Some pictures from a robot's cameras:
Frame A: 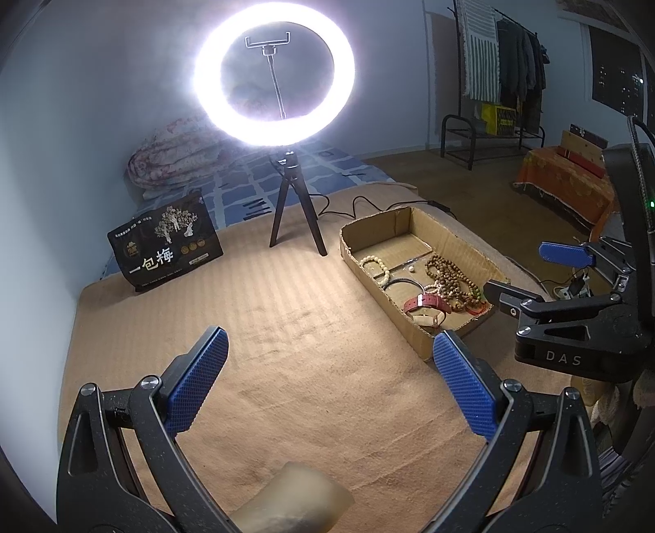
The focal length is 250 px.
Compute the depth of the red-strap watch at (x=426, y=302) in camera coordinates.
about 11.4 in
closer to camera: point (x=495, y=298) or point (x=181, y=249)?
point (x=495, y=298)
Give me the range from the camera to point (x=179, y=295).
about 17.1 in
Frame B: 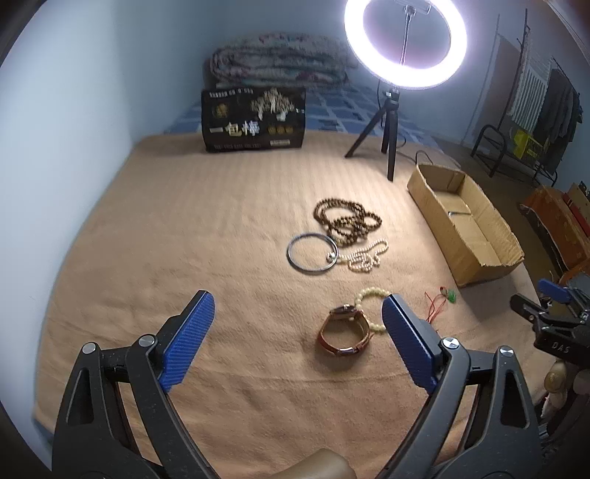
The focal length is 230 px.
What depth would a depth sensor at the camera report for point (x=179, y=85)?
about 26.0 in
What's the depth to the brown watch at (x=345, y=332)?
about 9.5 in
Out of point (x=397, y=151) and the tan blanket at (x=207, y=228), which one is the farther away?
point (x=397, y=151)
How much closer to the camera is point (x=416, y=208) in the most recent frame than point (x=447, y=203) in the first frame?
33.2 in
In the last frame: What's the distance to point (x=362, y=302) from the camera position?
about 10.6 in
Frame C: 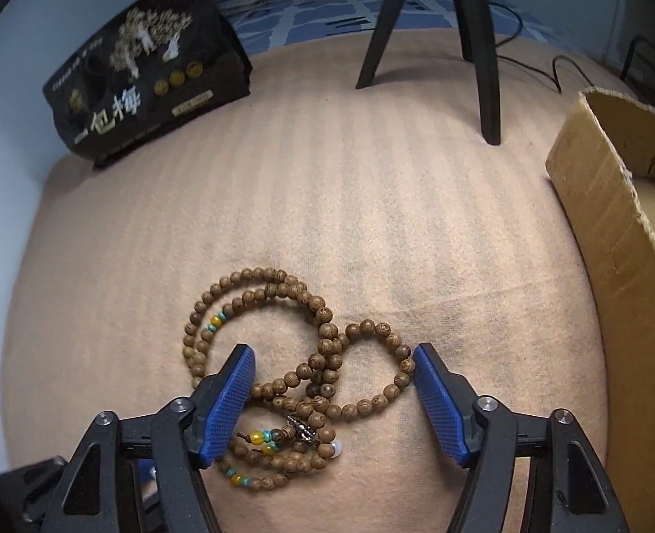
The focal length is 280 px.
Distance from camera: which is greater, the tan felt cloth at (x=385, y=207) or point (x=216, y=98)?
point (x=216, y=98)
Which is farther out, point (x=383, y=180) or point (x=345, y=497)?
point (x=383, y=180)
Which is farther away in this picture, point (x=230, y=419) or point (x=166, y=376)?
point (x=166, y=376)
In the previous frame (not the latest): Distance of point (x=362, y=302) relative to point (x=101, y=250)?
about 16.5 in
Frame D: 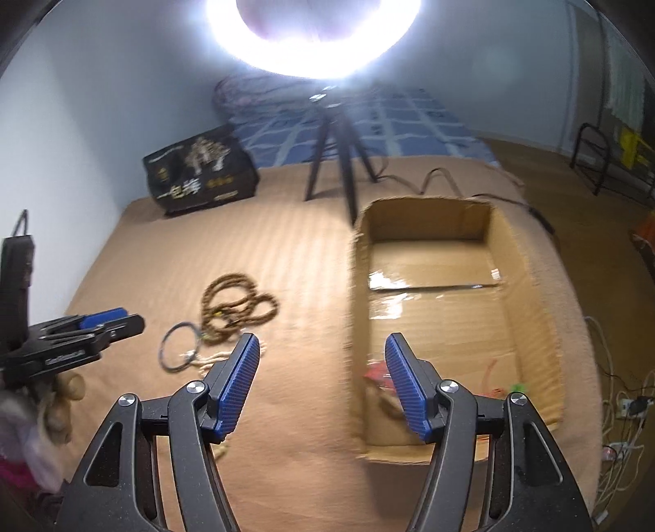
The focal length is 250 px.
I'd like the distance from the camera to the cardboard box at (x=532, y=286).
about 6.9 in
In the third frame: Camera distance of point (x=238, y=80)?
about 8.6 in
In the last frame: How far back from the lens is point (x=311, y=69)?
about 9.2 in
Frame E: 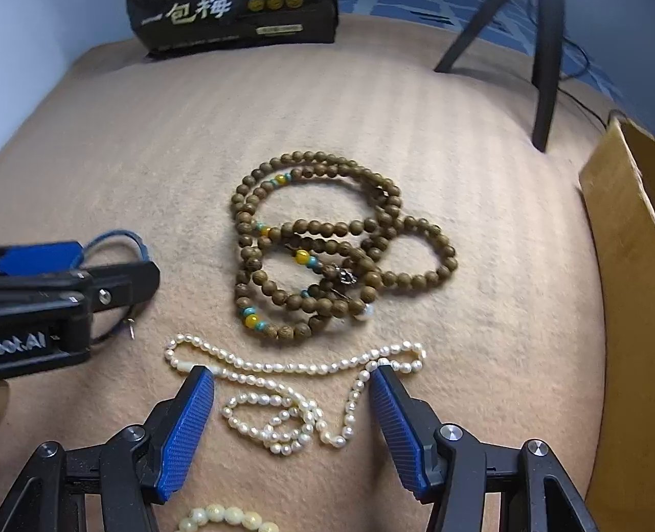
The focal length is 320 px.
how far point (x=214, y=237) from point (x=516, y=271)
about 6.0 in
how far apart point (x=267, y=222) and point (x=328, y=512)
about 5.2 in
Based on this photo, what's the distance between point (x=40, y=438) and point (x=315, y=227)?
about 7.3 in
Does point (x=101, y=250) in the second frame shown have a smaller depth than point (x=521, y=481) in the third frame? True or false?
false
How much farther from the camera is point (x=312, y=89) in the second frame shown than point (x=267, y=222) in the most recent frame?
33.6 in
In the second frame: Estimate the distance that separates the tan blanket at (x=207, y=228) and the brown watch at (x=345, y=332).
about 9.7 in
